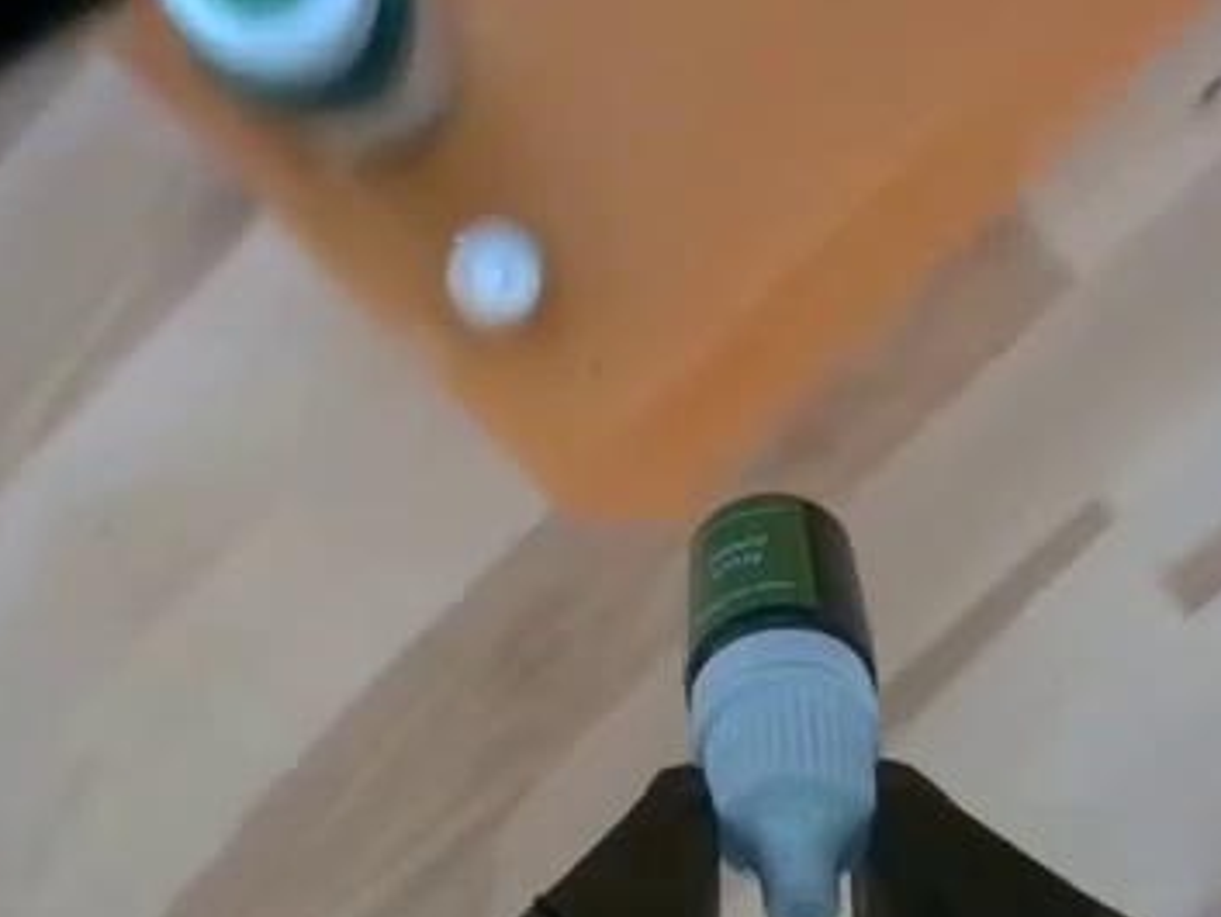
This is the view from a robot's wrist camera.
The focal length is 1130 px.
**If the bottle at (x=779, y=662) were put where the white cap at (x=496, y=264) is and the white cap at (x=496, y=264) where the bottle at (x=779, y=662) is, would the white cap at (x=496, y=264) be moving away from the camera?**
no

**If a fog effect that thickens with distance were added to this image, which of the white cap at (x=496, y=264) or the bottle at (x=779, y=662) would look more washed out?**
the white cap

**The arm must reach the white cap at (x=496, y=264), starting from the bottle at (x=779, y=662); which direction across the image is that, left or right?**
left

